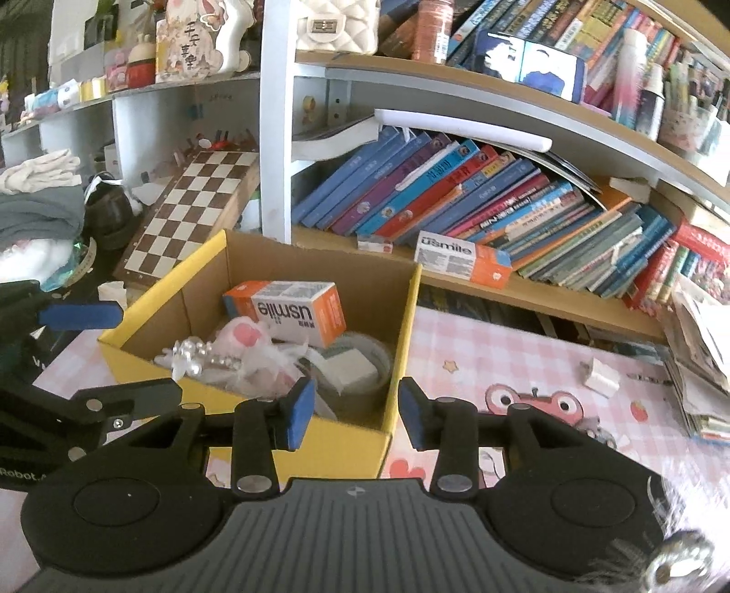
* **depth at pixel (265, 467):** 6.2 cm
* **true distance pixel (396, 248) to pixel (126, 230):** 44.8 cm
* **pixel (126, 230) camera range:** 46.2 cm
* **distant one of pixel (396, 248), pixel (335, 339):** Pixel (396, 248)
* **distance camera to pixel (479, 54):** 33.8 cm
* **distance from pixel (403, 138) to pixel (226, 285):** 32.7 cm
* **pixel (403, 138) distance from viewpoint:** 45.8 cm
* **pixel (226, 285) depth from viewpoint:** 42.1 cm
